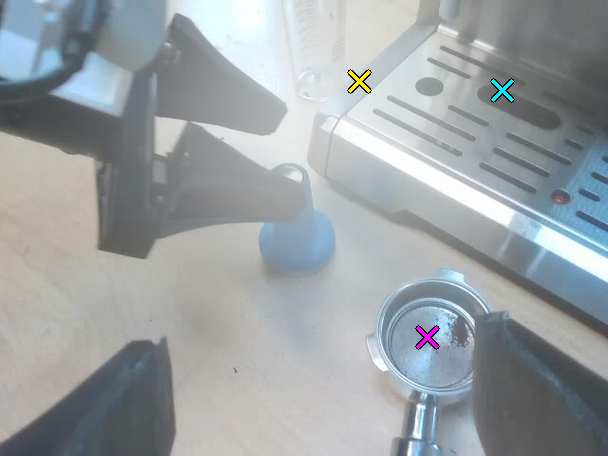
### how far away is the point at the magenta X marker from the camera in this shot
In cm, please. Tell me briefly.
The depth is 29.8 cm.

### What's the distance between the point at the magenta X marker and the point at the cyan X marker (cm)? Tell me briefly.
I'd say 18.5 cm.

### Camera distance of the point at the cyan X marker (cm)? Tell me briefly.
It's about 38.6 cm away.

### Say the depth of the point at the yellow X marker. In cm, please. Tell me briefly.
Depth: 40.2 cm.

